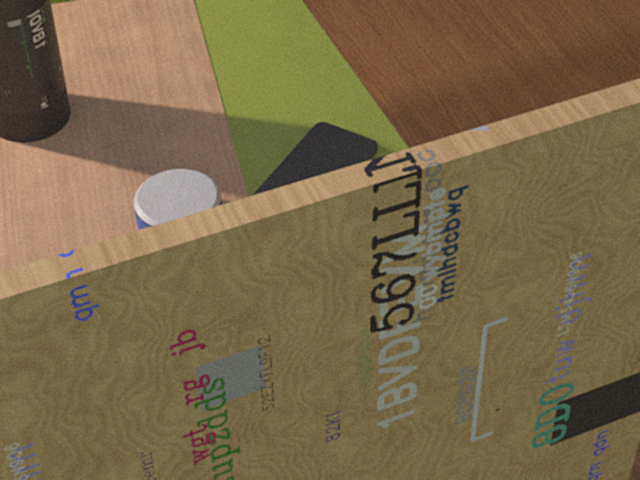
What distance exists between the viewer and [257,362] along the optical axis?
0.868 meters

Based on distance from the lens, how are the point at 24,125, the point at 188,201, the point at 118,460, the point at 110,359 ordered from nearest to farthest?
1. the point at 110,359
2. the point at 118,460
3. the point at 188,201
4. the point at 24,125

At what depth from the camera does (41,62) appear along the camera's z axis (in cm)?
137.5

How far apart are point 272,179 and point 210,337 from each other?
1.832 feet

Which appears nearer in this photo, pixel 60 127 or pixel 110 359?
pixel 110 359

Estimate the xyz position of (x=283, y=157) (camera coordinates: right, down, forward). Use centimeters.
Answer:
(-3.8, -8.6, 141.6)

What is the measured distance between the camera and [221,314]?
823 millimetres

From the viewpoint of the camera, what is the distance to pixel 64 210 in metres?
1.361

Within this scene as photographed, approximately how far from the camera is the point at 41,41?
1.361 meters

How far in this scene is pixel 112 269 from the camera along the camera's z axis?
75.9 centimetres

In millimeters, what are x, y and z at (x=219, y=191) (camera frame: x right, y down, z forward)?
(-98, -48, 1332)

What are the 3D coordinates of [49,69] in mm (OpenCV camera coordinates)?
(-277, -174, 1390)

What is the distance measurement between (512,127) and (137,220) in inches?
22.60

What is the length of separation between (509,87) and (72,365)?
1.820 meters

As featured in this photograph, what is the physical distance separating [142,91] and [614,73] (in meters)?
1.294

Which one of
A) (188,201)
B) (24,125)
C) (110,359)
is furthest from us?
(24,125)

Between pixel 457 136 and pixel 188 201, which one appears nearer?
pixel 457 136

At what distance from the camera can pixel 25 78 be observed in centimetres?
137.6

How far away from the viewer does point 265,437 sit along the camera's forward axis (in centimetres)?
92.7

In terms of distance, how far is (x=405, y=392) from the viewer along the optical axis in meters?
0.959

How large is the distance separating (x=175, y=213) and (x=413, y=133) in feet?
3.848

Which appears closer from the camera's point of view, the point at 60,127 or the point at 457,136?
the point at 457,136

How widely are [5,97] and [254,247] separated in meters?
0.677
